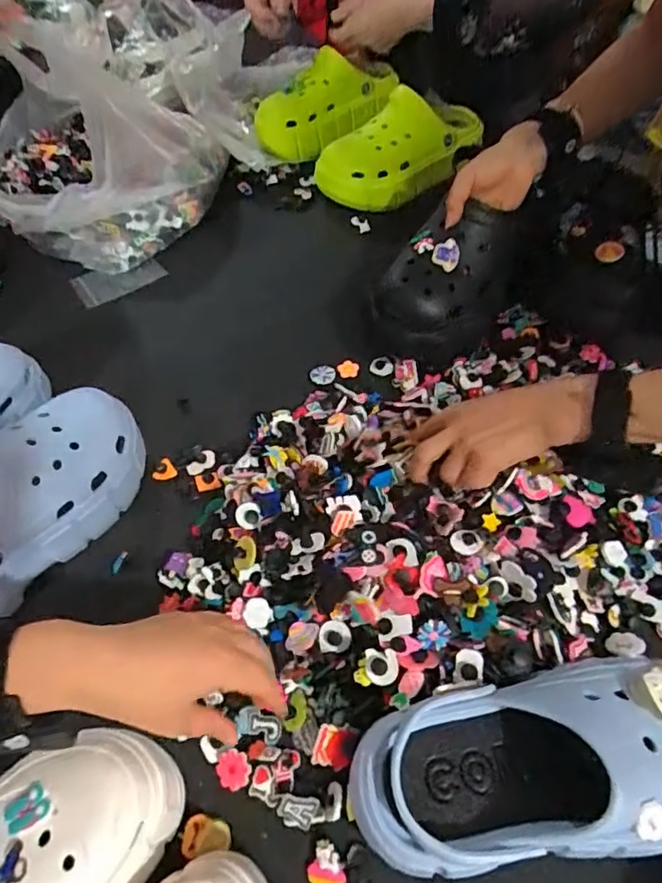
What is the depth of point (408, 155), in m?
0.72
